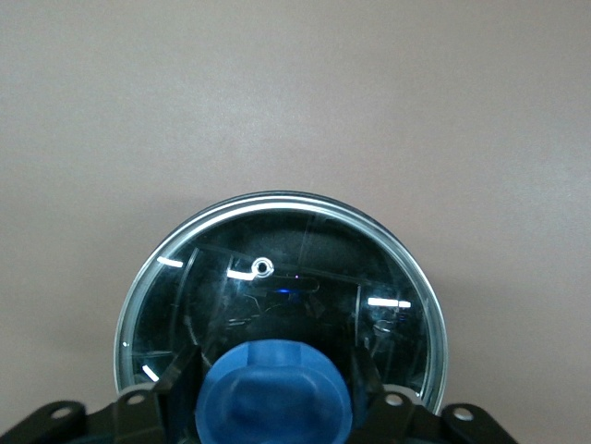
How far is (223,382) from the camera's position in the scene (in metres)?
0.132

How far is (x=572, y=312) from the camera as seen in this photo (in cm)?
27.4

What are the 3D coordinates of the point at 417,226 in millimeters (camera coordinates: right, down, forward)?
(89, 0, 268)

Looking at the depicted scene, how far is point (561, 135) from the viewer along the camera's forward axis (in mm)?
263

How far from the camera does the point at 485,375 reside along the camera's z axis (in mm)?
277

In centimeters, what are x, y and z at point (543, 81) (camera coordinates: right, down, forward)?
(17.9, -10.5, 26.0)

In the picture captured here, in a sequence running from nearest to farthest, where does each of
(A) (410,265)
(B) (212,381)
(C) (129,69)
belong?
1. (B) (212,381)
2. (A) (410,265)
3. (C) (129,69)

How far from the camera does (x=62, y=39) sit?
10.10 inches

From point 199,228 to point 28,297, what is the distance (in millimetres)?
193

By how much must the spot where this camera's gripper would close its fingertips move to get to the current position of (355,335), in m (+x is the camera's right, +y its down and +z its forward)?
(0.038, -0.009, 0.010)

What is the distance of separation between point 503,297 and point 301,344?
0.204 meters

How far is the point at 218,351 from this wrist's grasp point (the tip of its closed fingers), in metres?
0.028

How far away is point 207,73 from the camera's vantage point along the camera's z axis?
0.259 metres

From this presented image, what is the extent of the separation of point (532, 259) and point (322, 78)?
20.9 centimetres

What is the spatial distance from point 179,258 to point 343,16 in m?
0.206

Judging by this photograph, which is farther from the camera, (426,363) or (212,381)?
(426,363)

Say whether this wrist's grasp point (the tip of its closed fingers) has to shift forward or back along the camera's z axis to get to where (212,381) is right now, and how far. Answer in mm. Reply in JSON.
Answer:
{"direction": "back", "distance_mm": 31}

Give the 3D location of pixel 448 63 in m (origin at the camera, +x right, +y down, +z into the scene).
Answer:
(0.109, -0.118, 0.258)

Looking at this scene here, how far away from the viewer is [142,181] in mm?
265

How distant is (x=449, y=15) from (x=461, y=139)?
0.291 feet

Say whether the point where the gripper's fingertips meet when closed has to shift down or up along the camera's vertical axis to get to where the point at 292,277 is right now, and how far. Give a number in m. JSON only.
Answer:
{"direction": "up", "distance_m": 0.037}

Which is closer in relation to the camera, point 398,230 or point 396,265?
point 396,265

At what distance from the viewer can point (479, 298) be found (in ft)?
0.894

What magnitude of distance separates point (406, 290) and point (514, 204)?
0.487ft

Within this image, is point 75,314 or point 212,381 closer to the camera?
point 212,381

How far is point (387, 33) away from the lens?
0.842ft

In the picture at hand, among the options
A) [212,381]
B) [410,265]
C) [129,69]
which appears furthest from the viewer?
[129,69]
